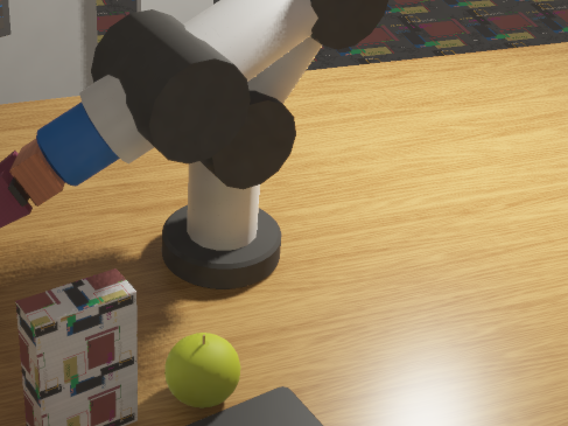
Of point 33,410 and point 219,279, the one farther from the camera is point 219,279.
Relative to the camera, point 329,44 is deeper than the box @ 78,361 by 16 cm.
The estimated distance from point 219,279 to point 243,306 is 4 cm.
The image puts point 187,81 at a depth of 95 cm.
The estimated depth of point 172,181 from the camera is 139 cm.
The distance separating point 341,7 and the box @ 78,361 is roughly 43 cm.
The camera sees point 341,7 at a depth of 111 cm.
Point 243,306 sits 120 cm from the camera.
